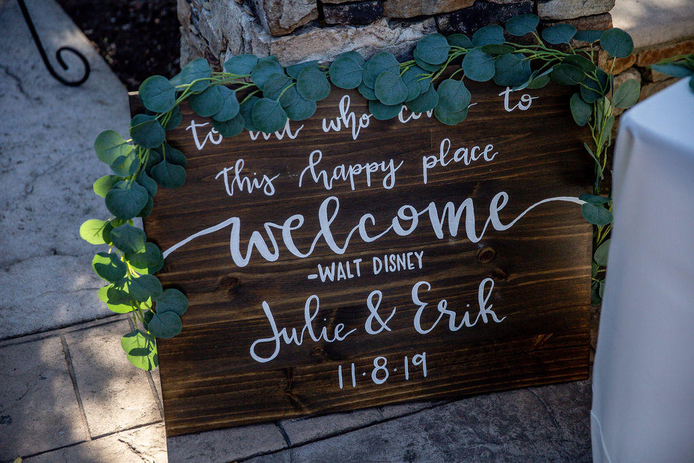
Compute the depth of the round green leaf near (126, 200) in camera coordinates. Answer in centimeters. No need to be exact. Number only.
115

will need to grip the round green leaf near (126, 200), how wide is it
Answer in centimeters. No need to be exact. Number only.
6

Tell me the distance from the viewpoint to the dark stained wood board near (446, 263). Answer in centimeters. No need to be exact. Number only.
129

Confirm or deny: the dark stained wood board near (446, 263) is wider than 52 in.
Nope

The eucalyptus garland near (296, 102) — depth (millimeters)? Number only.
1174

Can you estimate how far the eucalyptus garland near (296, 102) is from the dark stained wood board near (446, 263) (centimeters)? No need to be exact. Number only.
33

